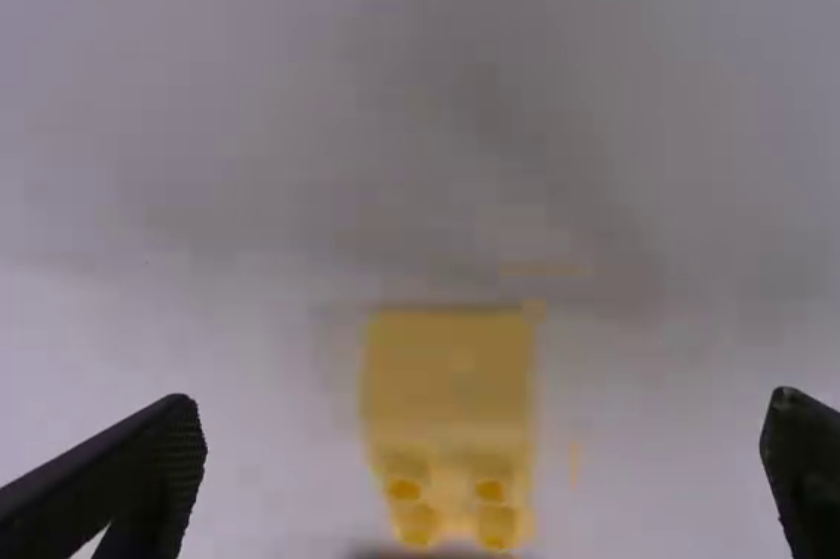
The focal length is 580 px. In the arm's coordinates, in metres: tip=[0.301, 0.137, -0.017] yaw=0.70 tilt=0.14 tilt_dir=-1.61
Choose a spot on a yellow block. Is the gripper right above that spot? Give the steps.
Yellow block: at (477, 450)
Where the gripper would land: (491, 328)
Error right in the image ≈ -0.002 m
Error up in the image ≈ -0.017 m
Image right, in the arm's axes = (cos(yaw), sin(yaw)) = (cos(0.70), sin(0.70)) = (0.765, 0.644)
Image up, in the arm's axes = (-sin(yaw), cos(yaw)) = (-0.644, 0.765)
Move = error right × image right + error up × image up = -0.002 × (0.765, 0.644) + (-0.017) × (-0.644, 0.765) = (0.009, -0.014) m
Target = tip + move = (0.301, 0.137) + (0.009, -0.014) = (0.310, 0.123) m
Length of the move = √(0.009² + (-0.014)²) = 0.017 m
Lined up (within 0.02 m)? 0.017 < 0.02, so yes
